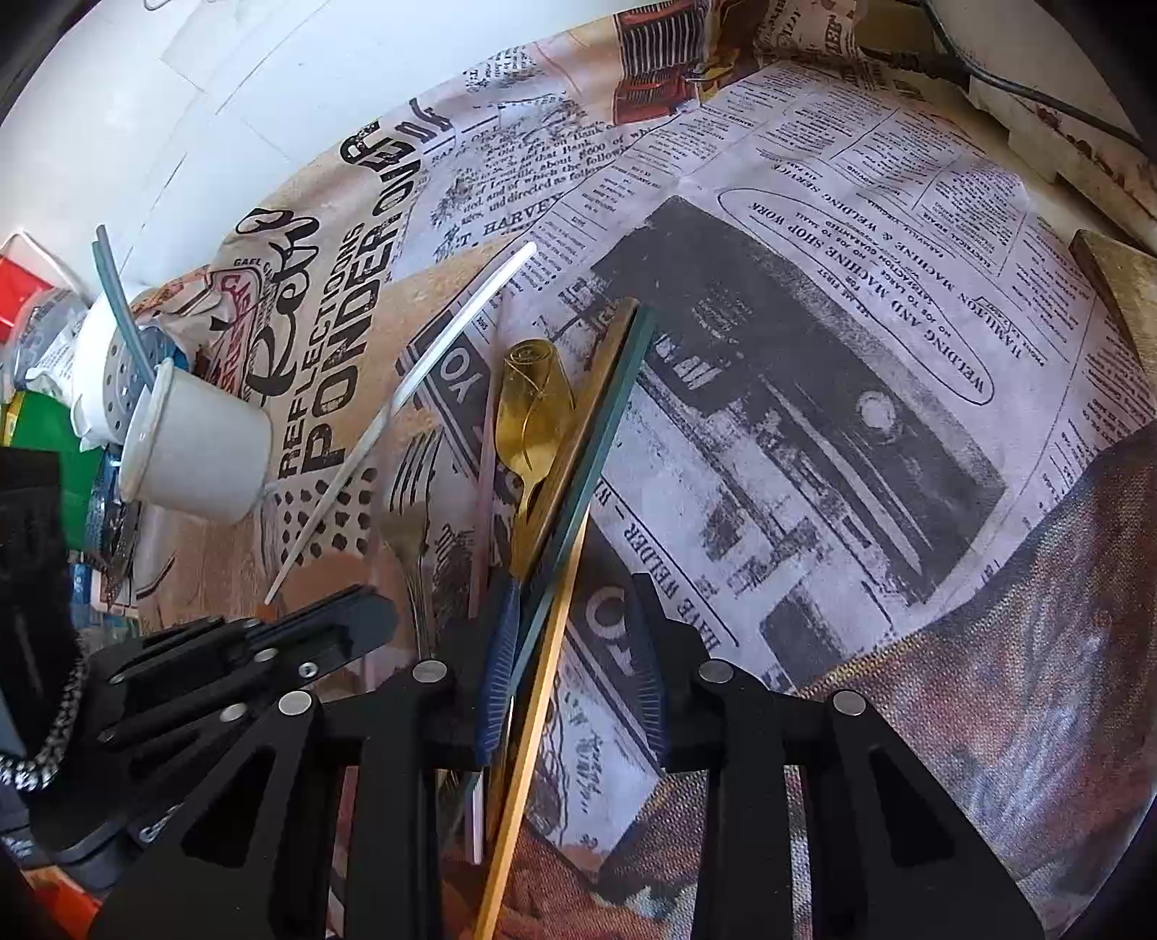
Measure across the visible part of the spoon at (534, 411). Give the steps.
Physical size ~ 6.4 cm
Edges: (517, 529), (545, 340)
Size in the image = sqrt((545 - 517)**2 + (529 - 340)**2) = 191 px
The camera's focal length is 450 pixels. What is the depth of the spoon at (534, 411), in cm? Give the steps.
Depth = focal length * physical size / size in the image = 450 * 6.4 / 191 = 15.1 cm
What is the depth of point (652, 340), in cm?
14.6
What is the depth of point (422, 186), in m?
0.26
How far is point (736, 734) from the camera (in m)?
0.06
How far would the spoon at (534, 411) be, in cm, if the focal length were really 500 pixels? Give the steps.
Depth = focal length * physical size / size in the image = 500 * 6.4 / 191 = 16.8 cm
